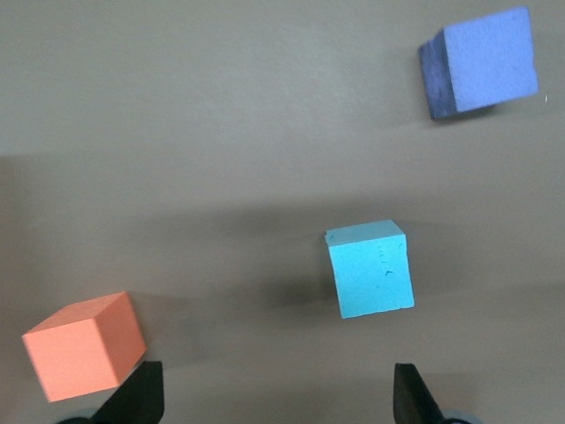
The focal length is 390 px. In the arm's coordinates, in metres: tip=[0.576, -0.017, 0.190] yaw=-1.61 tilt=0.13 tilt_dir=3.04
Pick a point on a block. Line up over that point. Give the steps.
Block: at (87, 346)
Going straight down, the gripper lands at: (295, 246)
Offset right in the image ≈ -0.167 m
Offset up in the image ≈ -0.065 m
Image right, in the arm's axes = (cos(yaw), sin(yaw)) = (cos(-1.61), sin(-1.61)) = (-0.039, -0.999)
Image up, in the arm's axes = (-sin(yaw), cos(yaw)) = (0.999, -0.039)
Move = offset right * image right + offset up * image up = -0.167 * (-0.039, -0.999) + (-0.065) * (0.999, -0.039) = (-0.058, 0.169) m
Target = tip + move = (0.576, -0.017) + (-0.058, 0.169) = (0.518, 0.152) m
Length of the move = sqrt((-0.058)^2 + 0.169^2) = 0.179 m
Lined up already (within 0.02 m)? 0.179 >= 0.02, so no
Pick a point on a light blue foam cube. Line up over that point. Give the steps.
Light blue foam cube: at (477, 64)
Going straight down, the gripper lands at: (295, 246)
Offset right in the image ≈ 0.132 m
Offset up in the image ≈ 0.144 m
Image right, in the arm's axes = (cos(yaw), sin(yaw)) = (cos(-1.61), sin(-1.61)) = (-0.039, -0.999)
Image up, in the arm's axes = (-sin(yaw), cos(yaw)) = (0.999, -0.039)
Move = offset right * image right + offset up * image up = 0.132 * (-0.039, -0.999) + 0.144 * (0.999, -0.039) = (0.139, -0.137) m
Target = tip + move = (0.576, -0.017) + (0.139, -0.137) = (0.715, -0.154) m
Length of the move = sqrt(0.139^2 + (-0.137)^2) = 0.195 m
Lined up already (within 0.02 m)? 0.195 >= 0.02, so no
